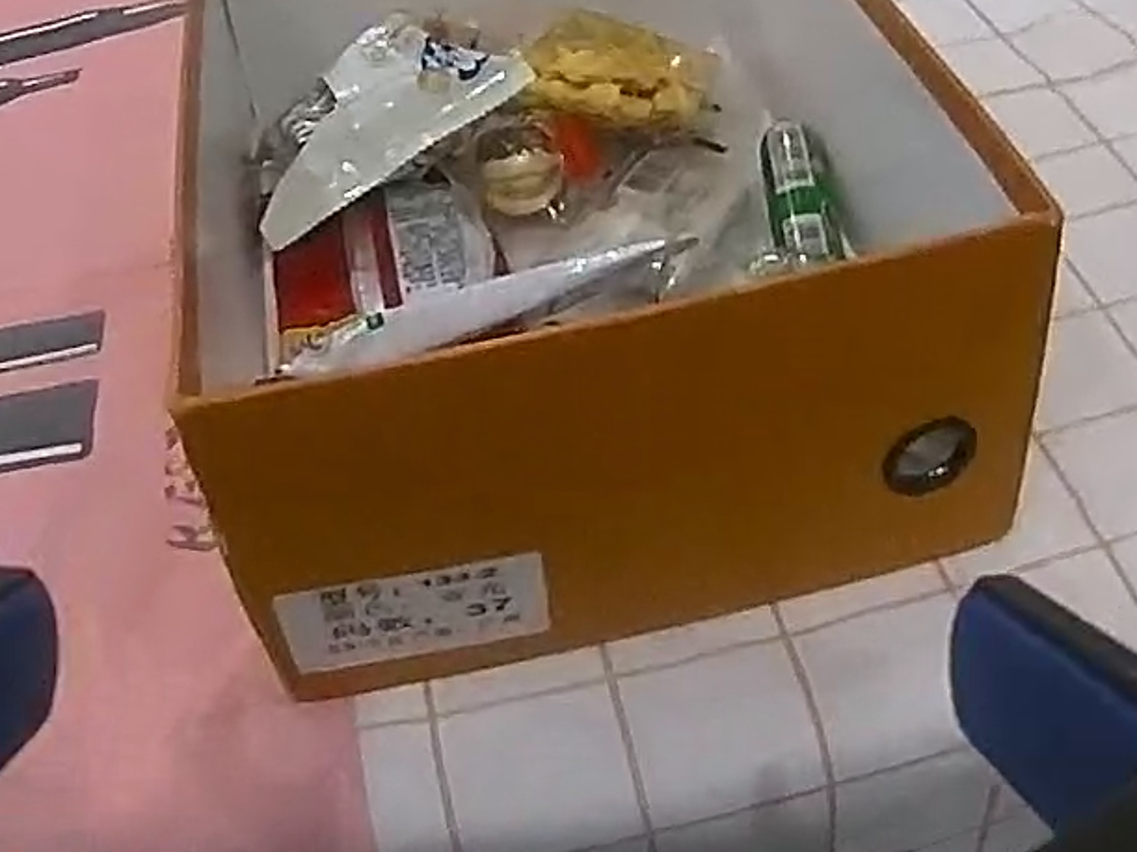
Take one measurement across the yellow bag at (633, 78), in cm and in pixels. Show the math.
True size ≈ 7.1 cm
Edges: (520, 50), (713, 98)
Apparent size = √((713 - 520)² + (98 - 50)²) = 199 px
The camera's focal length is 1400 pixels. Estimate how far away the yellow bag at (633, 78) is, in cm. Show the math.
Distance = focal length × true size / apparent size = 1400 × 7.1 / 199 = 49.9 cm
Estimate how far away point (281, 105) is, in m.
0.565
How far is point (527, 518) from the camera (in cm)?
32.5
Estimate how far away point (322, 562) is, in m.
0.323
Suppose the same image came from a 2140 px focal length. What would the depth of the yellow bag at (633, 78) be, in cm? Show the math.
Distance = focal length × true size / apparent size = 2140 × 7.1 / 199 = 76.4 cm
